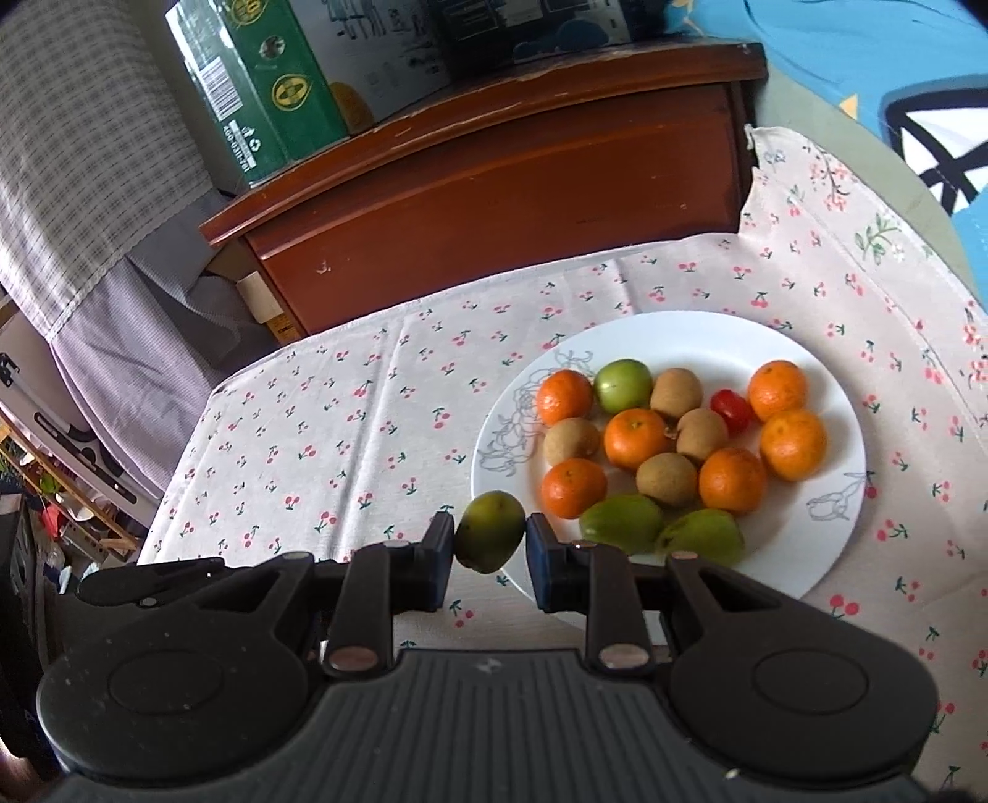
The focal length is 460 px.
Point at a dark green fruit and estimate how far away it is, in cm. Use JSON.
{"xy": [492, 525], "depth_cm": 13.0}
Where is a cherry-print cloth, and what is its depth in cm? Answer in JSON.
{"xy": [334, 447], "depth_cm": 32.0}
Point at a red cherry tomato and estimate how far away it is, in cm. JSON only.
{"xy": [728, 405], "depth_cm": 20.3}
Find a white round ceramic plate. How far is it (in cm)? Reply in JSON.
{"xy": [801, 528], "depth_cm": 15.9}
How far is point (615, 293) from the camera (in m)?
0.325
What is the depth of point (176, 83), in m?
0.486
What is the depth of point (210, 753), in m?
0.033
